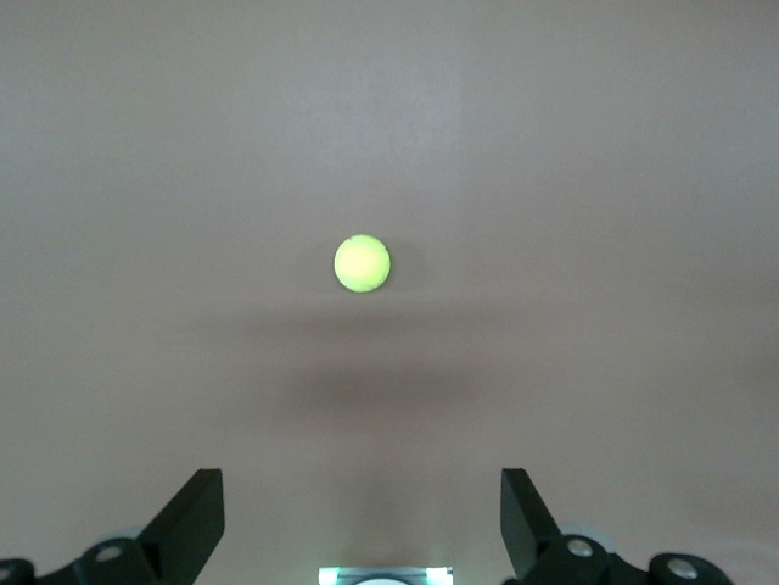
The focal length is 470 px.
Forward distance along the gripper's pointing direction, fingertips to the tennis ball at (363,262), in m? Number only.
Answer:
0.379
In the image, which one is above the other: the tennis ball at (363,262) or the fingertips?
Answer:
the tennis ball at (363,262)
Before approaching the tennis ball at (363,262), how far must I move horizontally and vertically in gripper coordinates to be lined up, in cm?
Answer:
2.4 to the left, 6.9 up
